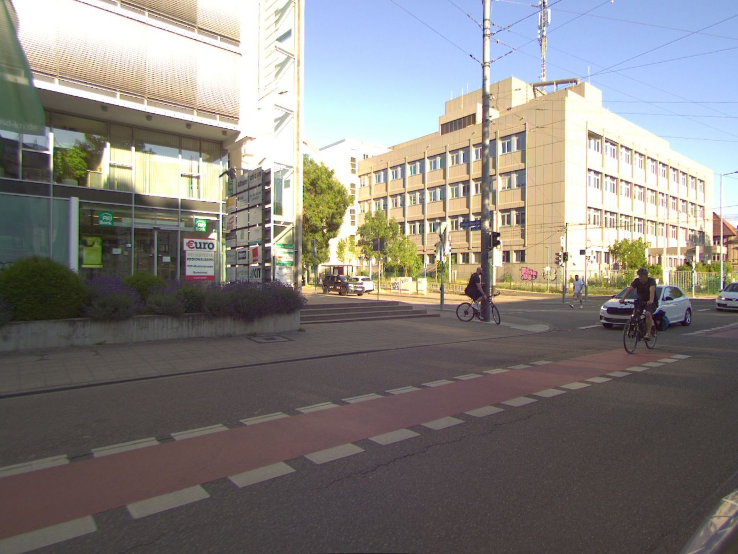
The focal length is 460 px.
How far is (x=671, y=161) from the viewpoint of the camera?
73626 mm

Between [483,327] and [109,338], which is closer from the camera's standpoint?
[109,338]

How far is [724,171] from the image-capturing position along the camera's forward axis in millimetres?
38832

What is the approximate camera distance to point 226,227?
1361cm

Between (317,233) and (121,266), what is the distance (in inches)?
526

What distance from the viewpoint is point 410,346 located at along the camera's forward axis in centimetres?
1069

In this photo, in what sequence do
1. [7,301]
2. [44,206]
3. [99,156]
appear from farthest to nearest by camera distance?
1. [99,156]
2. [44,206]
3. [7,301]

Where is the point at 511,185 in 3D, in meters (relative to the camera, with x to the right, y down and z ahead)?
(18.43, -11.33, 59.05)

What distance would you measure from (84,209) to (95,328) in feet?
36.7

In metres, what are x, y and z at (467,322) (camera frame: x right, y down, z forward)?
(3.35, 1.47, 15.51)

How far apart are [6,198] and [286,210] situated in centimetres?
1343

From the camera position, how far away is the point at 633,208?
6483 cm

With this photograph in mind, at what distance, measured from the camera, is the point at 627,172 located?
207 feet

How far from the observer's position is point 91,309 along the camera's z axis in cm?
930

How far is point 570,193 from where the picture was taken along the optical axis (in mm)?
53641

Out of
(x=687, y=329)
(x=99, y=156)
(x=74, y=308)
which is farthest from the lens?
(x=99, y=156)

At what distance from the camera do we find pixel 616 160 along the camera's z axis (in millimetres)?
61494

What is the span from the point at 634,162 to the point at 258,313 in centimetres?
6924

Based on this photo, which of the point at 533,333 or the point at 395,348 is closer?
the point at 395,348

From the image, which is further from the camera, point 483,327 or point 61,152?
point 61,152

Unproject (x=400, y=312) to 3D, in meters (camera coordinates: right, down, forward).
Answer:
(1.14, 1.23, 16.55)

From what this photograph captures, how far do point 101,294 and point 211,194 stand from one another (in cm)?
1223

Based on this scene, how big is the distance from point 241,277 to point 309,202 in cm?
2103
